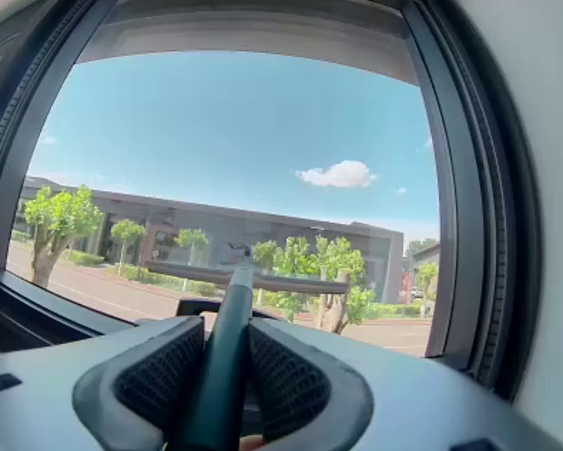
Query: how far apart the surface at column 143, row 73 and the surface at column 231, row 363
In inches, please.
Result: ~19.0 inches
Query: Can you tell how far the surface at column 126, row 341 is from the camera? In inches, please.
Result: ~2.3 inches
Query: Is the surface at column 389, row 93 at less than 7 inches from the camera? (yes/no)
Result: No
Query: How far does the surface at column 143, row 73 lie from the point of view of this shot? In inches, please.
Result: ~11.9 inches
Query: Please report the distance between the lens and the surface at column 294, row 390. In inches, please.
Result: ~2.9 inches
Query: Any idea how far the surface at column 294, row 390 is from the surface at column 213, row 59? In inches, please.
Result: ~18.5 inches
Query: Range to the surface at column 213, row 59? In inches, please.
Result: ~12.8 inches
